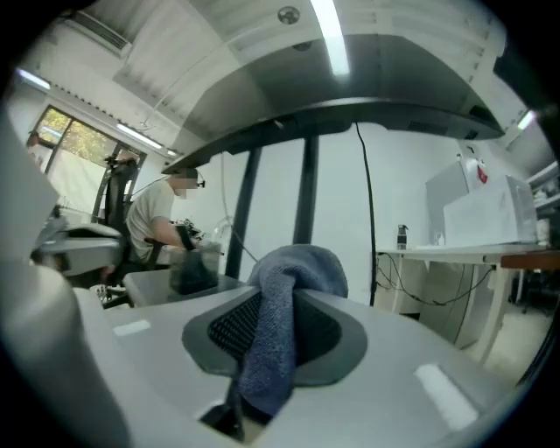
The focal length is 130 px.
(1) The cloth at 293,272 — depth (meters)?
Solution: around 0.096 m
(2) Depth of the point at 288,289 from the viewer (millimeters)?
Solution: around 90 mm
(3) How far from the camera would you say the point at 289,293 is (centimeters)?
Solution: around 8.9 cm
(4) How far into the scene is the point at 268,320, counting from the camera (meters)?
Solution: around 0.080 m
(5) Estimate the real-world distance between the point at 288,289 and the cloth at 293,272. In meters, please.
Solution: around 0.013 m
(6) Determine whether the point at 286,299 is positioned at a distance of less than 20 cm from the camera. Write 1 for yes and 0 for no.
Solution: 1
